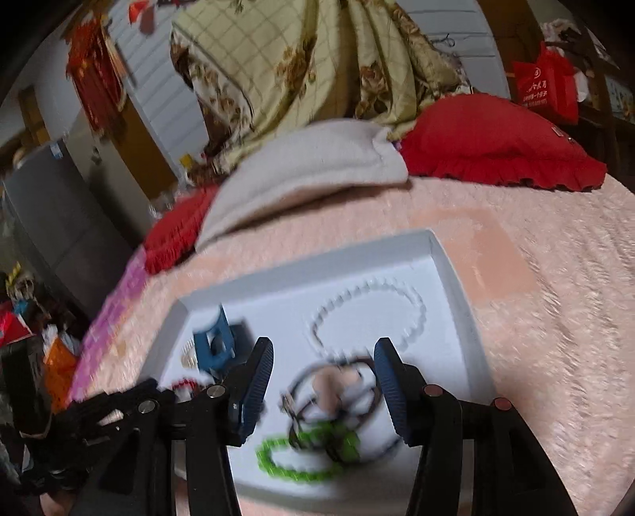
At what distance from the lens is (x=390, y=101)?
682 mm

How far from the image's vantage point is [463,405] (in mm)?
69

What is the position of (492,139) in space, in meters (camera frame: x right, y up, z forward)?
(0.253, 0.208, 0.245)

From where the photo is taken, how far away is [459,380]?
13.3 cm

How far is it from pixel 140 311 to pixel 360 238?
487 millimetres

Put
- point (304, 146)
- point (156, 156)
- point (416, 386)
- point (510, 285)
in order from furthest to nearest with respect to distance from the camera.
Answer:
point (156, 156) > point (304, 146) > point (510, 285) > point (416, 386)

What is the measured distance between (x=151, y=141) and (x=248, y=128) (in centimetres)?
70.1

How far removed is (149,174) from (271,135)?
0.927m

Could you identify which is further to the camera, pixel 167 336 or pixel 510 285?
pixel 167 336

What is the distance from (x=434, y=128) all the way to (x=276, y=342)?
41.0 cm

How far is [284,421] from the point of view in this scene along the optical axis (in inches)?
6.37

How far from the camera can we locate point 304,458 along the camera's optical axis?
0.443 ft

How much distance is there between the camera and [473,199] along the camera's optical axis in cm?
25.1

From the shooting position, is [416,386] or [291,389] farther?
[291,389]

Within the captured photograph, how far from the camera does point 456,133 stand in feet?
0.944

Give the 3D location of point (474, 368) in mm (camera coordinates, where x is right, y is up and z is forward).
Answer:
(95, -53, 121)

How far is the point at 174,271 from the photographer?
0.492 m
